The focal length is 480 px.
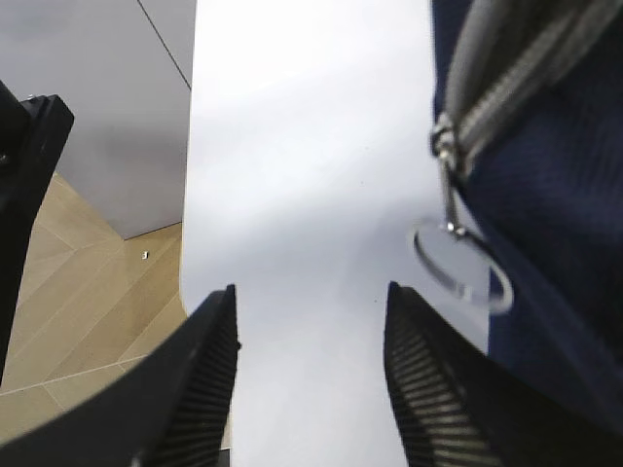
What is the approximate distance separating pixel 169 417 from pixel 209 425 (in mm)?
28

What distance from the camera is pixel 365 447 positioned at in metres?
0.16

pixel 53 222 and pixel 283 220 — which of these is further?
pixel 53 222

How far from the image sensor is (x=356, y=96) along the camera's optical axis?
0.29m

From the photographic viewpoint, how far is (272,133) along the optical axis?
0.968 ft

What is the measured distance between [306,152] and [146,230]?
125.0cm

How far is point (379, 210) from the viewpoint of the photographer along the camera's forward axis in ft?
0.75

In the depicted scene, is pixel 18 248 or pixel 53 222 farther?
pixel 53 222

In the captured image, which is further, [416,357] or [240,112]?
[240,112]

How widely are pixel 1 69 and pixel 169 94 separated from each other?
341 mm

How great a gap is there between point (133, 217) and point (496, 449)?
1.42m

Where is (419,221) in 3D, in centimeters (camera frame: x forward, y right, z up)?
(21.8, 4.8, -0.3)

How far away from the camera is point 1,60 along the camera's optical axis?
1002 mm

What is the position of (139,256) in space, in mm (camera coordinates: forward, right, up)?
(1360, -494, -116)

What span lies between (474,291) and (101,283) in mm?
1328

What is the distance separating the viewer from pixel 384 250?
21.4 cm

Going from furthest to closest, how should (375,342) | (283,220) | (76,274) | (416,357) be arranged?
(76,274) → (283,220) → (375,342) → (416,357)

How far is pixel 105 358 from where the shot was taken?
116.4 centimetres

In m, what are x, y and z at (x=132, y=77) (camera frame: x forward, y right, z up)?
(1.067, -0.401, 0.307)

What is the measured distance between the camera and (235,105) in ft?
1.08

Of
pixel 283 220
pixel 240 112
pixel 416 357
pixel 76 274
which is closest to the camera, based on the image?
pixel 416 357

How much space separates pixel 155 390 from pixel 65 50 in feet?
3.66

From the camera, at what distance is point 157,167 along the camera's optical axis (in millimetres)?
1256
